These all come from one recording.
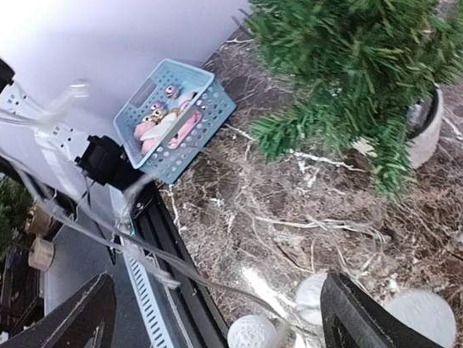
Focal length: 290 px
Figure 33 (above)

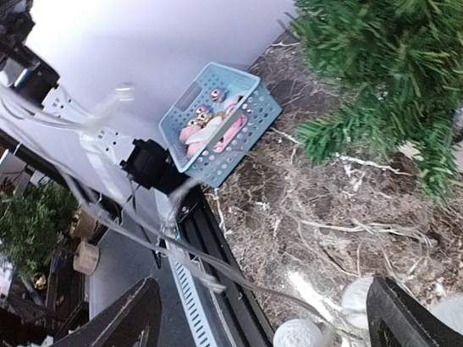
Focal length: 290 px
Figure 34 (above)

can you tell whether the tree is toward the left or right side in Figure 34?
right
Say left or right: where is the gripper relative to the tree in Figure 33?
left
